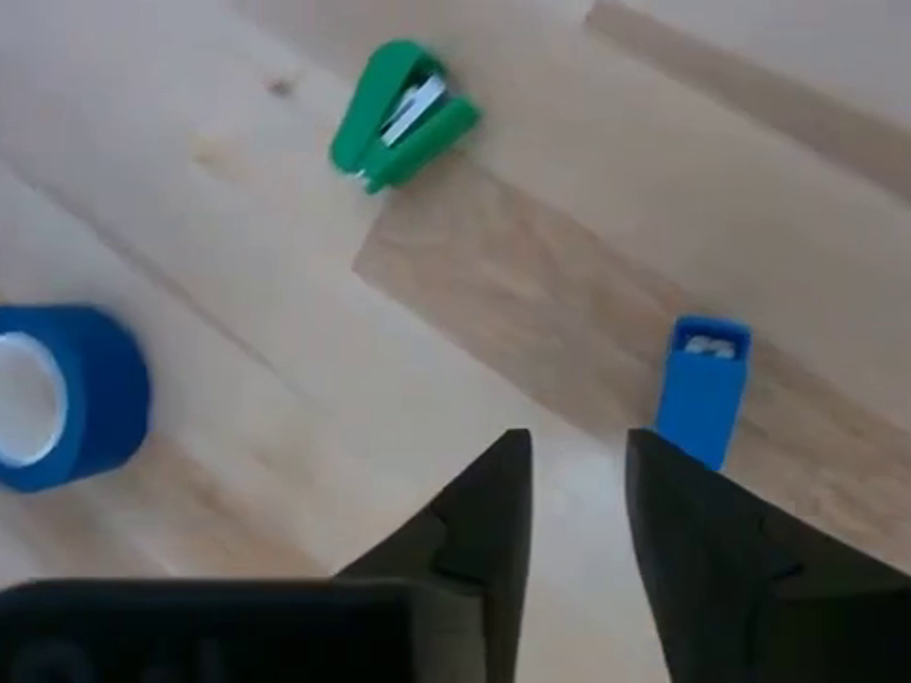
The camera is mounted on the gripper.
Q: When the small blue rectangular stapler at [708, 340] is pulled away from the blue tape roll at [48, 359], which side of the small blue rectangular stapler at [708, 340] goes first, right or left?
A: right
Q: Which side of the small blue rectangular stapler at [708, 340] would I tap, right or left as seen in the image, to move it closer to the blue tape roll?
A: right
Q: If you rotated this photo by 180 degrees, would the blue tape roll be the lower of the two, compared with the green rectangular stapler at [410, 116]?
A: no
